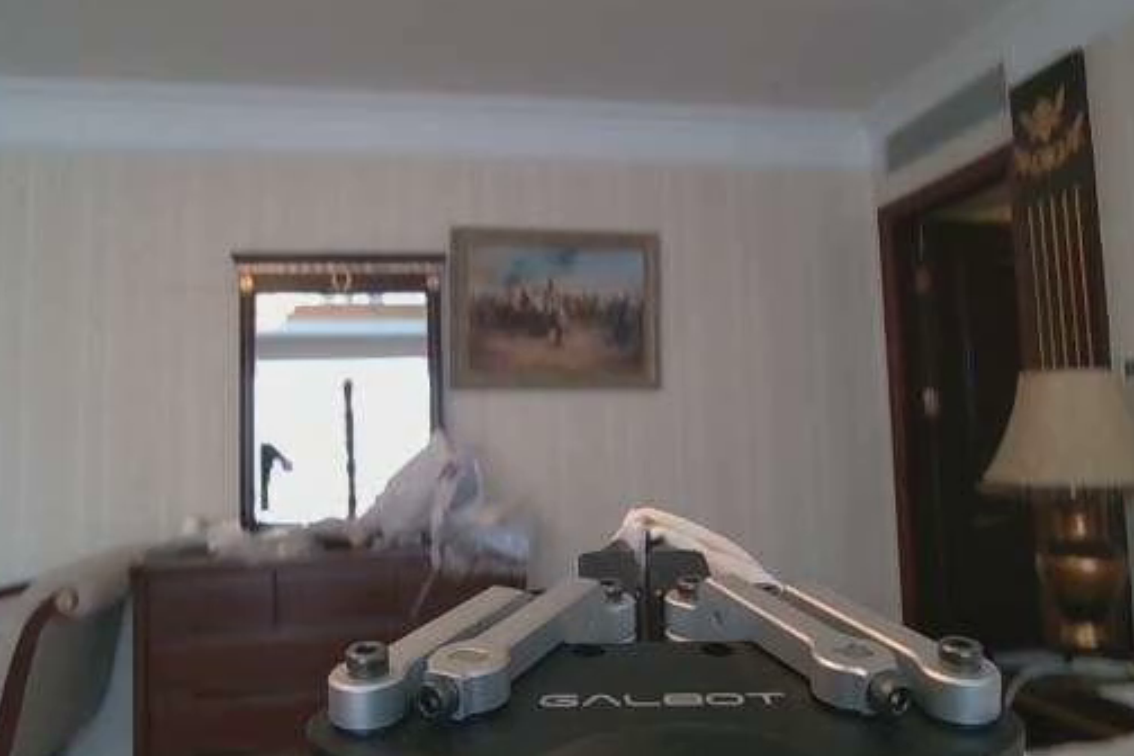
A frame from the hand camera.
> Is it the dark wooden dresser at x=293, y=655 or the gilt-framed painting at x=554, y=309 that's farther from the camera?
The gilt-framed painting.
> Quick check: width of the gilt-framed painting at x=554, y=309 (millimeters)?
807 mm.
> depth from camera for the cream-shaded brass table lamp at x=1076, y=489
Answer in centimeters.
216.1 cm.
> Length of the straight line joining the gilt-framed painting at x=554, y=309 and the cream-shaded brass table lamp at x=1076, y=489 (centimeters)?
185.5 cm.
